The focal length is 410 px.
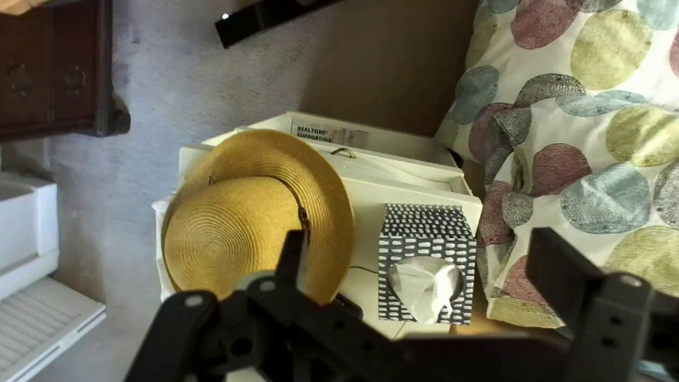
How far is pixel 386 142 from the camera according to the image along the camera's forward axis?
1153mm

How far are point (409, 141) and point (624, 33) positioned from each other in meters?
0.528

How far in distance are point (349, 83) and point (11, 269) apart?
1.318 meters

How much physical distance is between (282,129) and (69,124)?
601mm

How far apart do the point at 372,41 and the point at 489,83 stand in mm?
422

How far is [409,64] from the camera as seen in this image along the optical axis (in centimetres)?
120.8

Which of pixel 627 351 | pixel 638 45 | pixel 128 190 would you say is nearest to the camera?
pixel 627 351

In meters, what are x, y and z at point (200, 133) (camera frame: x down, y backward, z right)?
(-0.189, -1.355, -0.454)

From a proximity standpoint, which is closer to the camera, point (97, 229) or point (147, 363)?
point (147, 363)

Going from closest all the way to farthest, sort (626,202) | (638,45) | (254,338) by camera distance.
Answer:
(254,338)
(626,202)
(638,45)

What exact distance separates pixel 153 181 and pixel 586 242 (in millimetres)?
1301

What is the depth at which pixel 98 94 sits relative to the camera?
1236 millimetres

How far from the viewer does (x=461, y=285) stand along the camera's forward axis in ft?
1.646

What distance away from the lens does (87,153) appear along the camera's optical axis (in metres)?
1.440

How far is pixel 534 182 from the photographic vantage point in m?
0.786

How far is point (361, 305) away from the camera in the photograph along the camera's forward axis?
65.4cm

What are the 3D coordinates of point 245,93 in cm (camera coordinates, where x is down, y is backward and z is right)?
(-30.6, -129.5, -29.3)

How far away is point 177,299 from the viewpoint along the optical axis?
10.6 centimetres

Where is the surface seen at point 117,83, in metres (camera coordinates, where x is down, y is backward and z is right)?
(-0.346, -1.341, -0.718)

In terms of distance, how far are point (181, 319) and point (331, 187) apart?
0.494 meters

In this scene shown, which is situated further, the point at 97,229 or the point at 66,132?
the point at 97,229

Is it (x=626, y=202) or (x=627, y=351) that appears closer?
(x=627, y=351)

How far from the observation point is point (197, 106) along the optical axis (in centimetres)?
132.9
